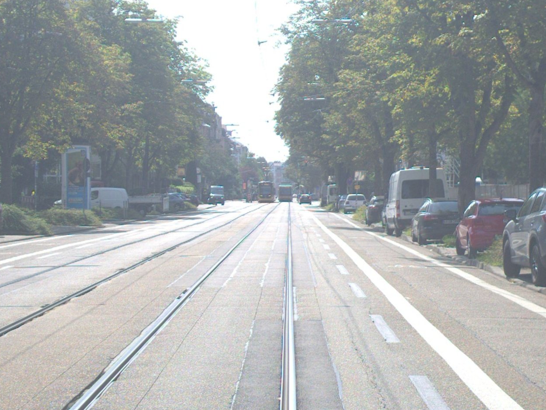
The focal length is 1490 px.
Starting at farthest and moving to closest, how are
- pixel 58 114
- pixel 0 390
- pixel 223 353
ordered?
1. pixel 58 114
2. pixel 223 353
3. pixel 0 390

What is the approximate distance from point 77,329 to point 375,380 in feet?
16.3

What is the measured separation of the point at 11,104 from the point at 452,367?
51.8 m

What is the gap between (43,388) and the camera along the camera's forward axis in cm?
1134

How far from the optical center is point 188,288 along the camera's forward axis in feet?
73.0

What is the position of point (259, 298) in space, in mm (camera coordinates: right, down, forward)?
(-181, 1260, 20268)

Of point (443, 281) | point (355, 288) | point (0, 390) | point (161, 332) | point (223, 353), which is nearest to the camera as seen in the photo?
point (0, 390)

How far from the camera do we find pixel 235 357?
44.1ft

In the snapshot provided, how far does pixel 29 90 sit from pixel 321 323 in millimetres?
48241

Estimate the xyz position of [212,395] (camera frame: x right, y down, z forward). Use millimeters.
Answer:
(-446, 1396, 11060)

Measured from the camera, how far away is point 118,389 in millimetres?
11283

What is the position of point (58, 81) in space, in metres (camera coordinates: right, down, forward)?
(-9.11, -5.23, 63.92)

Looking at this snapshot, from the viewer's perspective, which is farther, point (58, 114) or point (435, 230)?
point (58, 114)

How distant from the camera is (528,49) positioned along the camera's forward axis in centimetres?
3231

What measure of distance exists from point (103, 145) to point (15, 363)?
222ft

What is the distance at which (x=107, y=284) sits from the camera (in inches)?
916

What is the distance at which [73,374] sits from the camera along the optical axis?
12235 mm

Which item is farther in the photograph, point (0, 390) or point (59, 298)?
point (59, 298)

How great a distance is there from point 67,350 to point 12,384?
2.38 metres

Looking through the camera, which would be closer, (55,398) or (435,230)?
(55,398)

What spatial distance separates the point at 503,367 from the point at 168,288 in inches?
389

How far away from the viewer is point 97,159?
261ft

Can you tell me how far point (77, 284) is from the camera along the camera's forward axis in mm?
23025
